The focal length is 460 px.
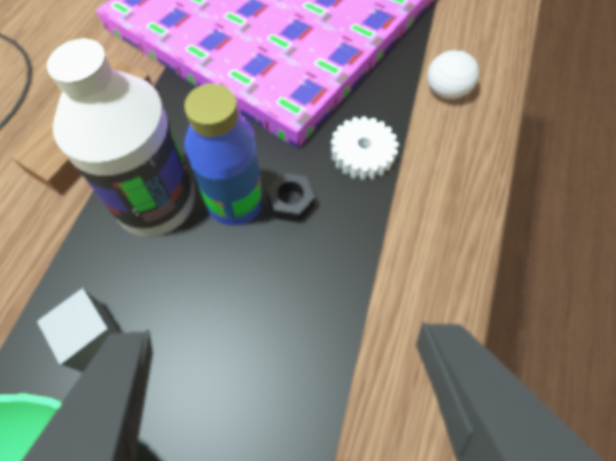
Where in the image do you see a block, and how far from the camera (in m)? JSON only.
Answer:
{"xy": [78, 330], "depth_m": 0.290}

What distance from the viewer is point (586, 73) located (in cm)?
125.3

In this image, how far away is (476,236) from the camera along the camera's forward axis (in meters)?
0.362

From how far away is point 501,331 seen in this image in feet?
3.223

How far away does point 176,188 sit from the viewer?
12.63 inches

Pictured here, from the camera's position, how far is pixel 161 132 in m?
0.272

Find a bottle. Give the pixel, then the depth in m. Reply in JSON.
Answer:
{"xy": [119, 140], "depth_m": 0.249}

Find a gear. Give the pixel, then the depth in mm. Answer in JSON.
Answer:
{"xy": [365, 138], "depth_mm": 379}

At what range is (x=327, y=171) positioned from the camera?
38.0 centimetres

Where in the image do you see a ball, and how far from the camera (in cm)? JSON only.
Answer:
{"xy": [452, 74], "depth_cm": 38.1}

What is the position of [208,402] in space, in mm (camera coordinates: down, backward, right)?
(108, -308, -65)

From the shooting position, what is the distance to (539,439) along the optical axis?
0.293 ft

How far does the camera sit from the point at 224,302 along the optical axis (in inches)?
13.15

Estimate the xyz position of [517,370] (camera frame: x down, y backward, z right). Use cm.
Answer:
(24.7, -95.6, 37.6)

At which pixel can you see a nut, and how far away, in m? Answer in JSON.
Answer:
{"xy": [287, 187], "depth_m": 0.363}

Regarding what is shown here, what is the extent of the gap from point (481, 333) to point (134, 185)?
0.808ft

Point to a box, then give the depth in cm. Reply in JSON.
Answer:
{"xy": [275, 13], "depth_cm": 42.0}
